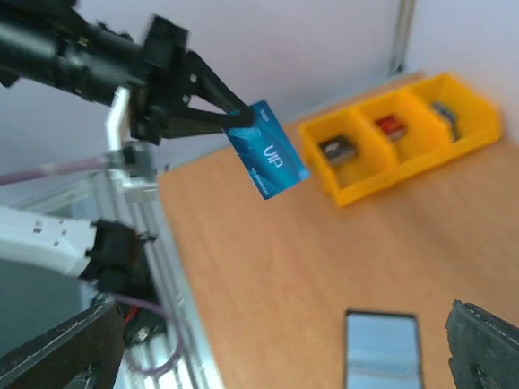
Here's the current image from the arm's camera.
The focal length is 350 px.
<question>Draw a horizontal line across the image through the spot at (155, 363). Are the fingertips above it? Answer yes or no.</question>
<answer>Yes.</answer>
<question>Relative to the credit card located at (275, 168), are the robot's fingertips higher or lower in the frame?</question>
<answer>Lower.</answer>
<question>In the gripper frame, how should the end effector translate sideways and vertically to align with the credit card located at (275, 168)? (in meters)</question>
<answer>Left 0.008 meters; down 0.043 meters.</answer>
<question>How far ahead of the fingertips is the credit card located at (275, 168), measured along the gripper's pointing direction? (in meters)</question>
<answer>Approx. 0.228 meters.</answer>
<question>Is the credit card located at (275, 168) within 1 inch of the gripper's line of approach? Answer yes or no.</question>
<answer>No</answer>
